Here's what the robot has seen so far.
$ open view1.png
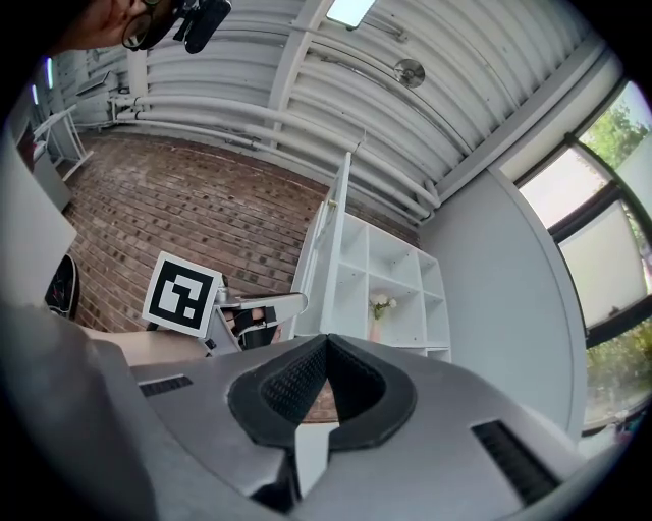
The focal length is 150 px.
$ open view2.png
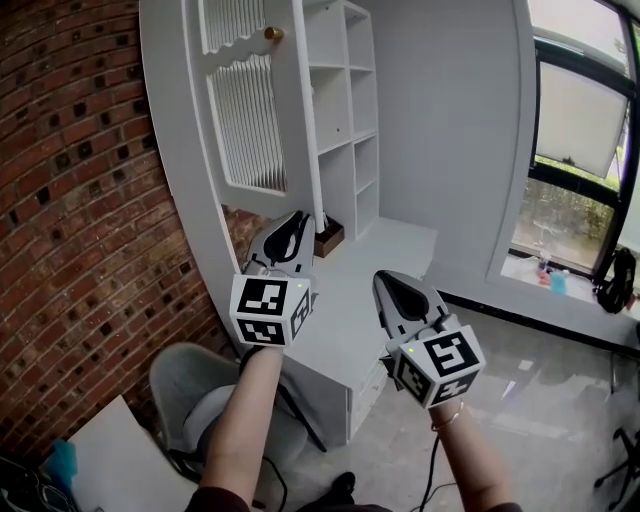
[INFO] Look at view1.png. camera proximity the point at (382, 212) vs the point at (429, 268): The point at (429, 268).
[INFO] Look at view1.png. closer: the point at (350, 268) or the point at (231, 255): The point at (350, 268).
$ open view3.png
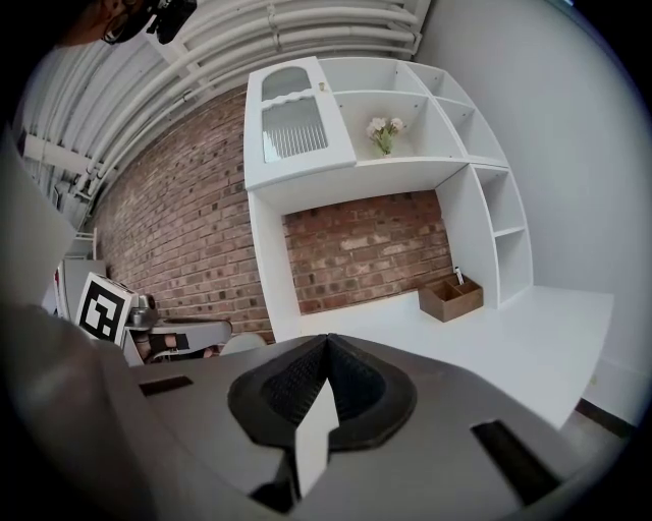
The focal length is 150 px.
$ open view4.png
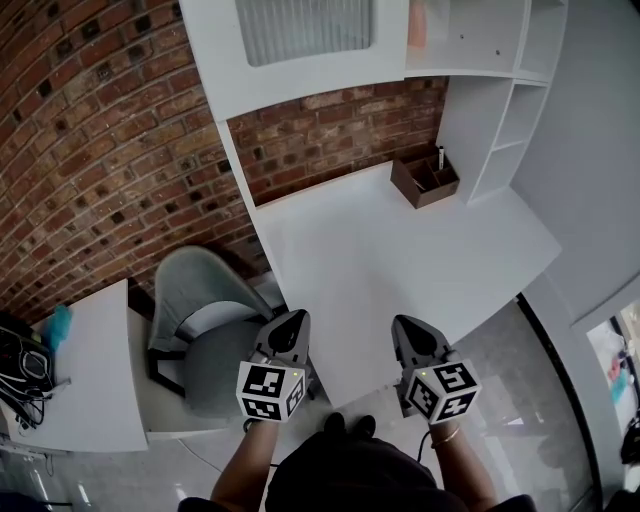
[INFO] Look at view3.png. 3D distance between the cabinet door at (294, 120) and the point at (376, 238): 55.0 cm.
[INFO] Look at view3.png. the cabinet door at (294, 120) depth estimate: 37.1 cm.
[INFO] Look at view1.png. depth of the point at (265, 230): 94.0 cm.
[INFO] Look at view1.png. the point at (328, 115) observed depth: 114.4 cm.
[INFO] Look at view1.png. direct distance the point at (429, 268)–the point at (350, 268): 86.5 cm.
